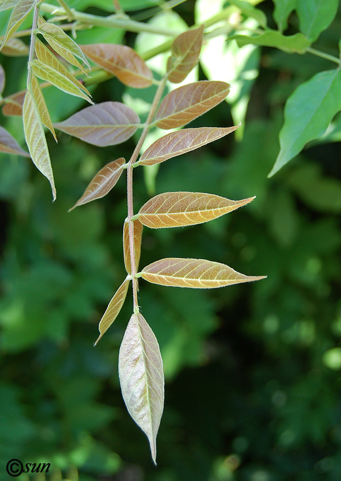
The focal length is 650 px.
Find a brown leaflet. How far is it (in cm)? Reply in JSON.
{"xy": [143, 377], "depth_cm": 20.0}
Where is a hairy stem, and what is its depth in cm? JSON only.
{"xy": [130, 188], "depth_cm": 23.5}
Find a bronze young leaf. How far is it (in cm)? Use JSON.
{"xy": [193, 273], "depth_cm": 21.4}
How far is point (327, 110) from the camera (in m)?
0.266
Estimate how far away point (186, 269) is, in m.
0.215
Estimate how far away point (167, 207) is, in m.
0.221
